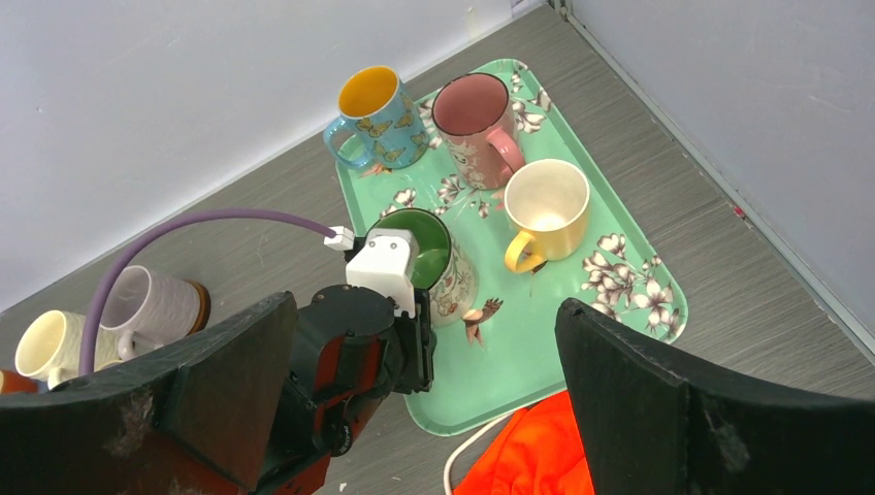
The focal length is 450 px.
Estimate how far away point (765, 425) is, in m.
0.058
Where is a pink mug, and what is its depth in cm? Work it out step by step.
Location: (472, 112)
Edge pixels: (448, 148), (513, 115)
Size in the image = √((513 - 448)² + (148 - 115)²) = 73 px
Physical size ≈ 7.9 cm
Depth = focal length × physical size / size in the image = 450 × 7.9 / 73 = 48.7 cm
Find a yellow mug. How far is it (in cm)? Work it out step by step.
Location: (548, 188)
Edge pixels: (509, 216), (588, 215)
Size in the image = √((588 - 509)² + (216 - 215)²) = 79 px
Physical size ≈ 8.1 cm
Depth = focal length × physical size / size in the image = 450 × 8.1 / 79 = 46.1 cm
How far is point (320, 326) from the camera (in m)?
0.269
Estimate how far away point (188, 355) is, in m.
0.092
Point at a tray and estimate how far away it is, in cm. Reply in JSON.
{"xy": [496, 375], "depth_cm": 48.2}
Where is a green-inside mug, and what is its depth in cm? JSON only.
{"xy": [445, 275], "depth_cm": 43.1}
